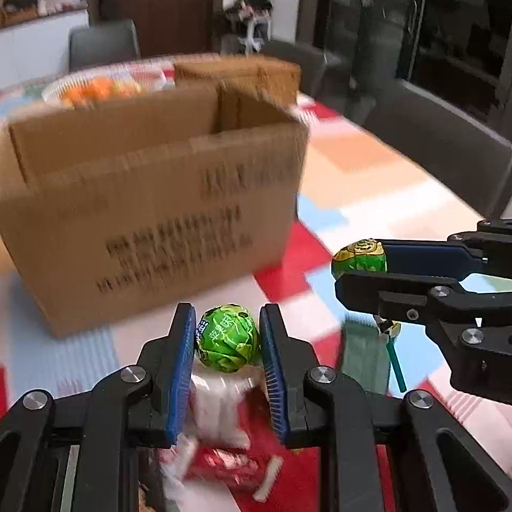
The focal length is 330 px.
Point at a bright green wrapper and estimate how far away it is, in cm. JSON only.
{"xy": [228, 337], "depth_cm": 10.6}
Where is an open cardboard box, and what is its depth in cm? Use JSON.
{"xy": [151, 209], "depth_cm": 20.9}
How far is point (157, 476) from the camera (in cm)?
15.7
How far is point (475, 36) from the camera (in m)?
1.962
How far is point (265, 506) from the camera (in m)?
0.159
